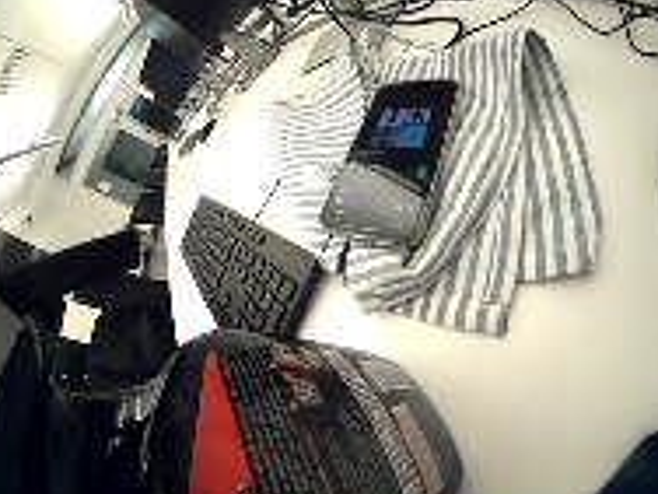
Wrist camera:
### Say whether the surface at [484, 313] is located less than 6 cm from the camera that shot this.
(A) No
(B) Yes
A

